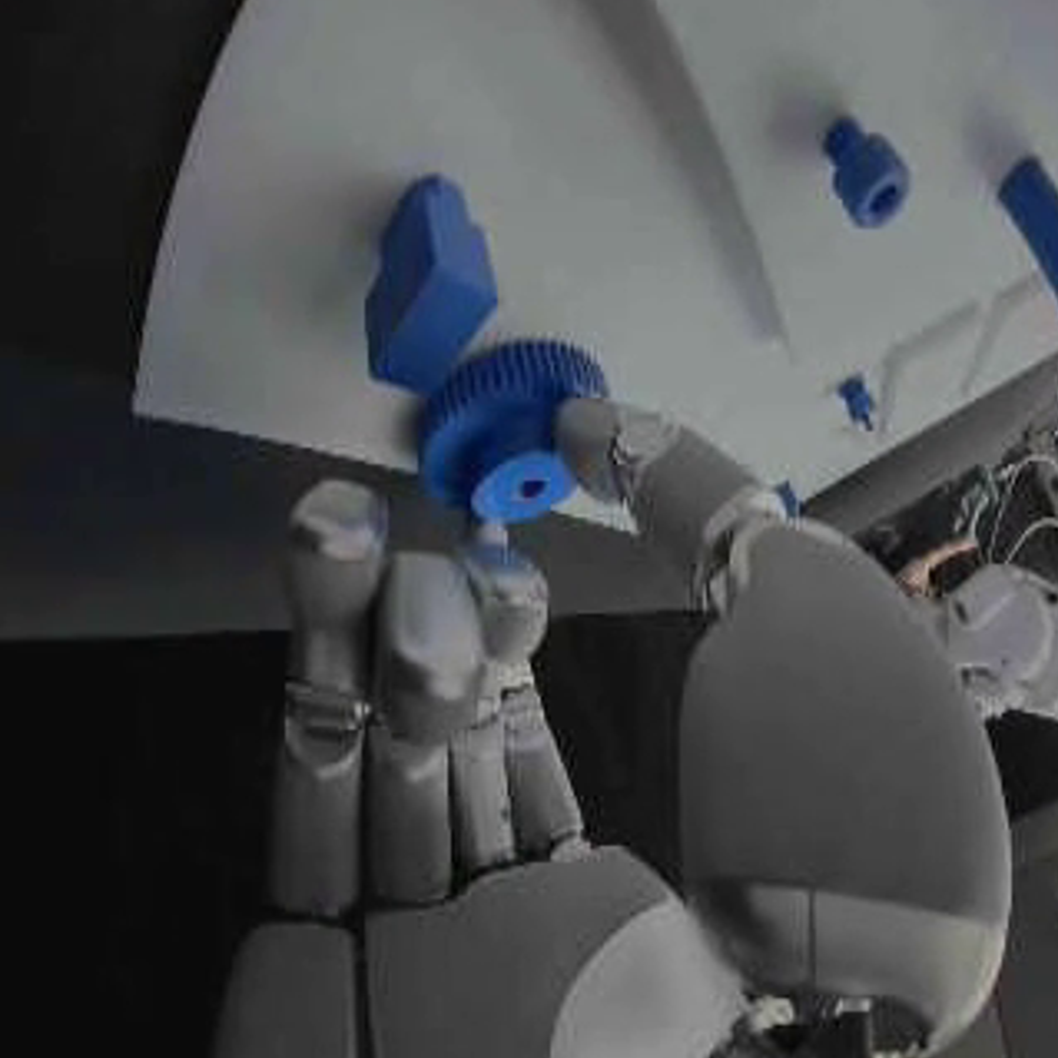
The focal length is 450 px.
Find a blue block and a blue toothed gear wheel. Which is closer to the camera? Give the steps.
Blue block: pixel (436, 290), depth ≈ 5.7 cm
Blue toothed gear wheel: pixel (489, 449), depth ≈ 12.0 cm
Comparison: 5.7 < 12.0
Closer to the camera: blue block
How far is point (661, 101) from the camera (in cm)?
6.1
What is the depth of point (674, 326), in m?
0.122
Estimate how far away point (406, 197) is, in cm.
6.3
